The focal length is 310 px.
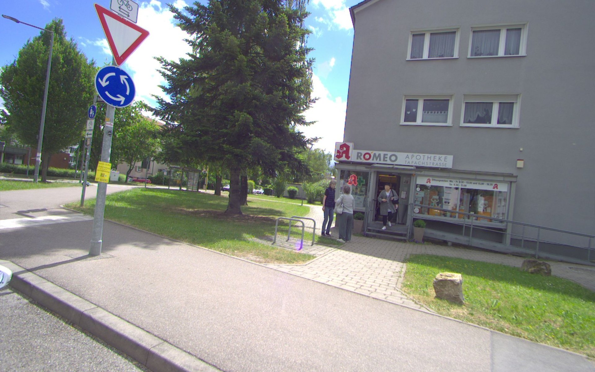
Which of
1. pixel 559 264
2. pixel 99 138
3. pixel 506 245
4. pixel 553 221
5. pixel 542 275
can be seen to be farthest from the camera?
pixel 99 138

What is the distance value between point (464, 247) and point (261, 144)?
7848 millimetres

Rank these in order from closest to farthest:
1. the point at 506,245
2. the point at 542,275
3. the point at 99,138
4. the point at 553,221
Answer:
the point at 542,275 → the point at 506,245 → the point at 553,221 → the point at 99,138

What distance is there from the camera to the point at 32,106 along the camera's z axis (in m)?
18.6

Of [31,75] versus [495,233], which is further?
[31,75]

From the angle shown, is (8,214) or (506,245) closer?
(8,214)

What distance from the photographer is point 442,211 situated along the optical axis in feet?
41.9

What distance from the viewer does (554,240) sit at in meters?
11.5

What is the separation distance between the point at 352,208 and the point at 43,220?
7.89 metres

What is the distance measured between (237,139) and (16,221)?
7.05m

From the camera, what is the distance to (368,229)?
1161 cm

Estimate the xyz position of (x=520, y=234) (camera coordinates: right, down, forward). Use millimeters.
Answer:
(8558, 1506, 11791)

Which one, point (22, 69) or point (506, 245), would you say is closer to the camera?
point (506, 245)

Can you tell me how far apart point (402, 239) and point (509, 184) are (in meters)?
4.65

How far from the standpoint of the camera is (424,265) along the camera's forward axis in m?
6.88

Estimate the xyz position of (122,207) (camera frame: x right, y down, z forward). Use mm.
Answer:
(-6114, 442, 10597)

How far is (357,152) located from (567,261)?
26.3 ft

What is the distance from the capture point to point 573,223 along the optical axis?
11285 mm

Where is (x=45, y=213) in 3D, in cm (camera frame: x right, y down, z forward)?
(-643, 47, 775)

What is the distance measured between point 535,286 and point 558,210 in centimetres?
746

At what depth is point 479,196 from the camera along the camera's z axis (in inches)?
516

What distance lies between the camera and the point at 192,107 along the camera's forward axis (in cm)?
1254

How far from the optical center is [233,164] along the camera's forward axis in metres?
13.2
